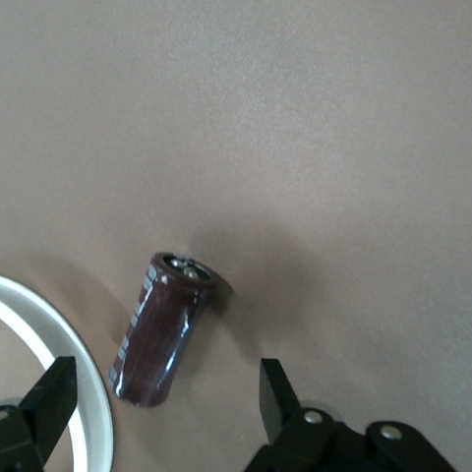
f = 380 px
Operator: To push the white curved strip toward the dark brown electrolytic capacitor, which side of the white curved strip does my hand go on, right or left, from the camera's view?
(A) left
(B) right
Robot: A
Operator: If a strip of tape covers one side edge of the picture far enough to hide the white curved strip but not the dark brown electrolytic capacitor, which edge is it on: left or right?
(A) right
(B) left
Robot: B
